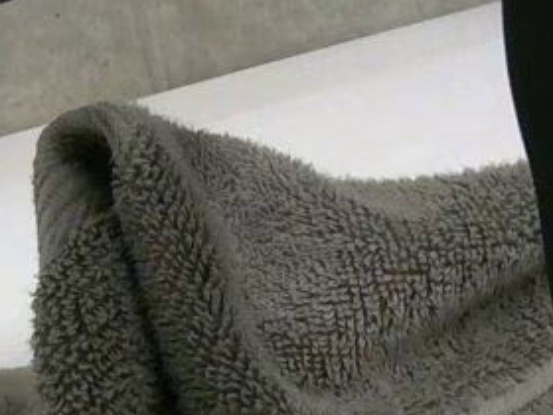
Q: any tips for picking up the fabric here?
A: pinch a raised fold and lift gently
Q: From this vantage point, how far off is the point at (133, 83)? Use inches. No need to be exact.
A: 28
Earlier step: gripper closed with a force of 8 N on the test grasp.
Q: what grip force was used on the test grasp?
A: The test grasp used 8 N.
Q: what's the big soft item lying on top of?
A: a smooth white surface
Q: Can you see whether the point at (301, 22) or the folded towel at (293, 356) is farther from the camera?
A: point at (301, 22)
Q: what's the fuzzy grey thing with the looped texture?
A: It's a grey terry cloth towel.
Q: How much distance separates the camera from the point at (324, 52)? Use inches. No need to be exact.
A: 30
